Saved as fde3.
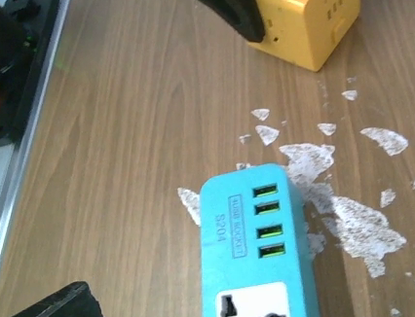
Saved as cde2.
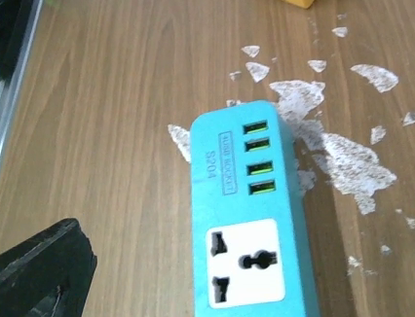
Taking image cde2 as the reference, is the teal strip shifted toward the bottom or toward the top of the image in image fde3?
Toward the bottom.
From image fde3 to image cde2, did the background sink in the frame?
No.
